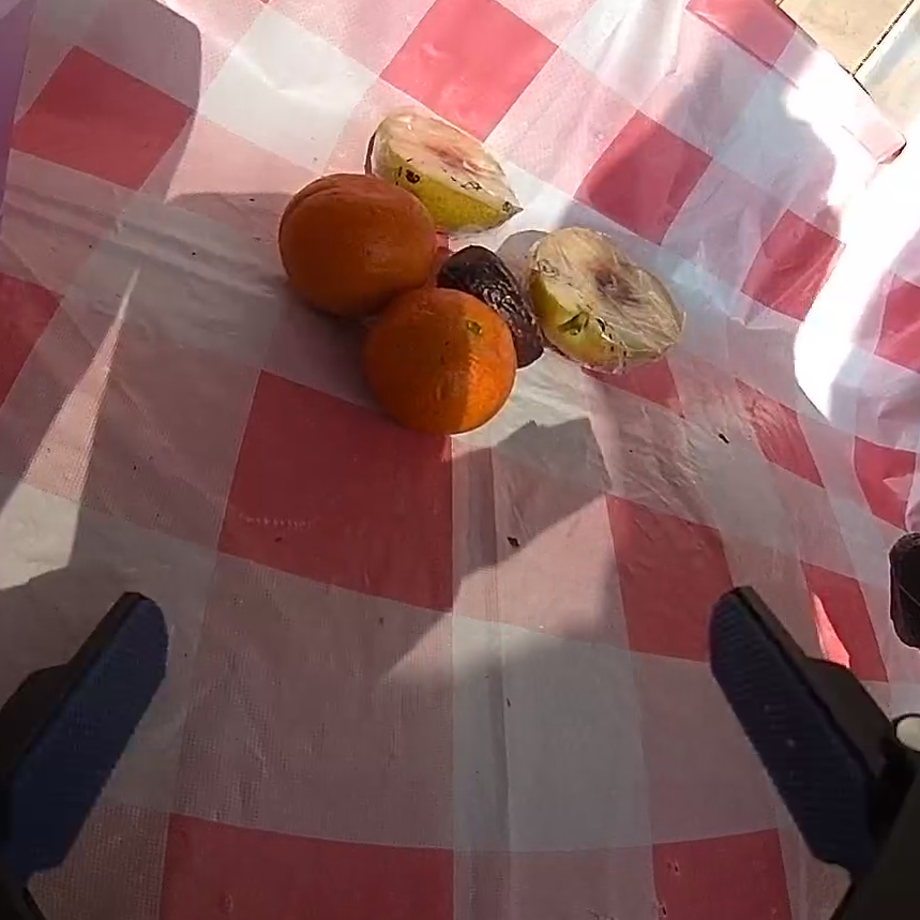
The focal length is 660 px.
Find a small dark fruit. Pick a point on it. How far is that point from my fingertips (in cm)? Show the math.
Where the fingertips would meet: pixel (440, 585), depth ≈ 13.1 cm
Small dark fruit: pixel (497, 291), depth ≈ 19.2 cm
Ahead = object depth - fingertip depth = 19.2 - 13.1 = 6.1 cm
Right of the fingertips ≈ 1.7 cm
Down from the fingertips ≈ -7.1 cm
Total distance = √(ahead² + right² + down²) = √(6.1² + 1.7² + (-7.1)²) = 9.5 cm
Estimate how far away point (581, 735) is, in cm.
14.4
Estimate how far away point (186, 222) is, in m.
0.189
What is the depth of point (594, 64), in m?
0.251
